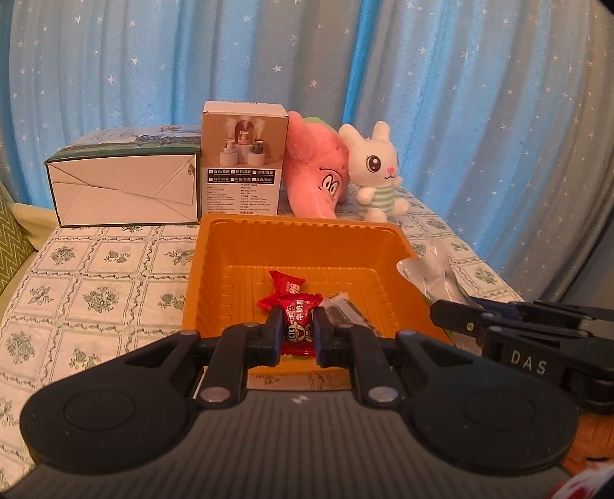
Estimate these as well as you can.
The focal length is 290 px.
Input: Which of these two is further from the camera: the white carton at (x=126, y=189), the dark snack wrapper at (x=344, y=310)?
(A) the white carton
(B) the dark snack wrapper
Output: A
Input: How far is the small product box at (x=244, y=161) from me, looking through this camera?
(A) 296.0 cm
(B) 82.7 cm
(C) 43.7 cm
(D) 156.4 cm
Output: C
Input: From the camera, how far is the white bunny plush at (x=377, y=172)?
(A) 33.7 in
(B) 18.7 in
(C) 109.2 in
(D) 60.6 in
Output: B
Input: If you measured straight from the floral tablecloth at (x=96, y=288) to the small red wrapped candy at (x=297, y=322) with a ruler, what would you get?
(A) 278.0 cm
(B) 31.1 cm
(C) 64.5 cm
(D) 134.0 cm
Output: B
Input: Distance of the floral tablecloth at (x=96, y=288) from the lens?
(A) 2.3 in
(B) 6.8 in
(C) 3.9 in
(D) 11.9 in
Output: D
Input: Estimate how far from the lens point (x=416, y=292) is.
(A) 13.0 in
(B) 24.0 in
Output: A
